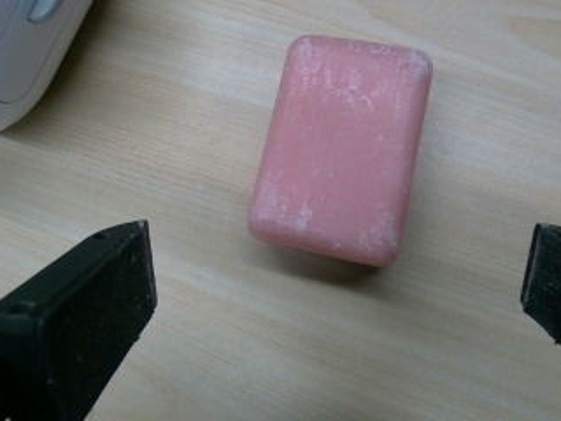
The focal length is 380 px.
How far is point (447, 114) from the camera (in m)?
0.15
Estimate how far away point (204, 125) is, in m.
0.17
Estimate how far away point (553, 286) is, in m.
0.08
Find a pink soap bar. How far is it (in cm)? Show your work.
Location: (340, 148)
Edges: (319, 253), (362, 40)
Size in pixels = √((362 - 319)² + (253 - 40)²) = 217 px
Actual size ≈ 7.5 cm
Distance from the camera = focal length · actual size / size in pixels = 380 · 7.5 / 217 = 13.1 cm
